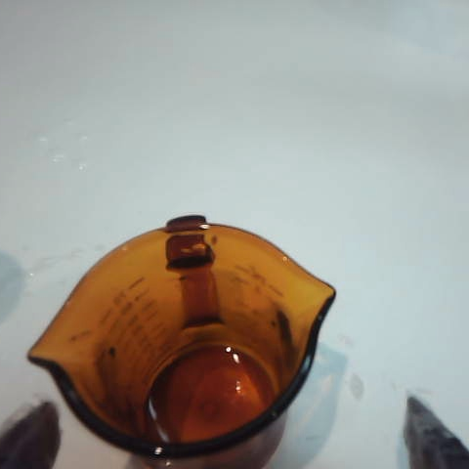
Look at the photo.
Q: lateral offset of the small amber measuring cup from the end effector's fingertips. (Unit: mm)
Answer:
21 millimetres to the left
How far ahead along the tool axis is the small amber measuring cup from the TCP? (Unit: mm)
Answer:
48 millimetres
